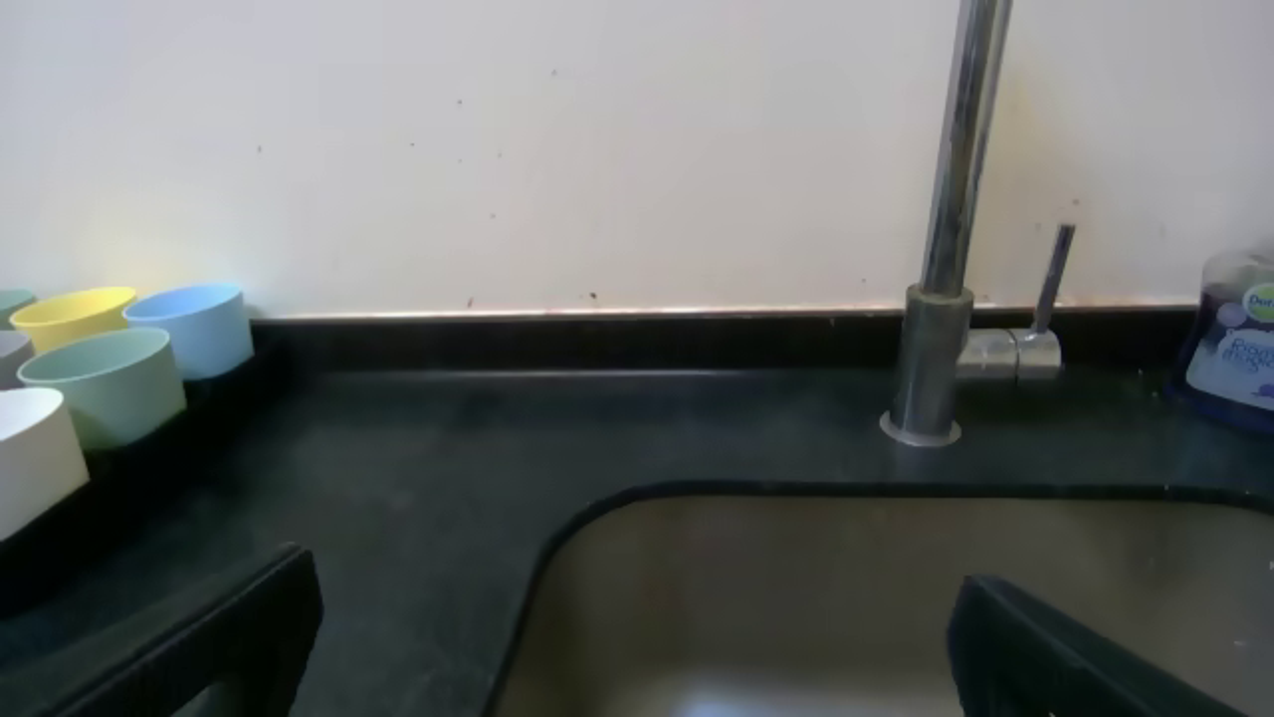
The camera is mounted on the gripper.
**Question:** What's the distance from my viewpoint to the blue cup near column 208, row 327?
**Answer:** around 18.4 inches

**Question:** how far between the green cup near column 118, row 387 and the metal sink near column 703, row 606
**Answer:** around 14.4 inches

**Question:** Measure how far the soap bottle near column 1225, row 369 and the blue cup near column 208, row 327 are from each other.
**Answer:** around 27.2 inches

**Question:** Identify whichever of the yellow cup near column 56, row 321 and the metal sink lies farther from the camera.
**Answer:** the yellow cup

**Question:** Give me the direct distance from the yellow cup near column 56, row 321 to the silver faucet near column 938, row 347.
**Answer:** around 24.8 inches

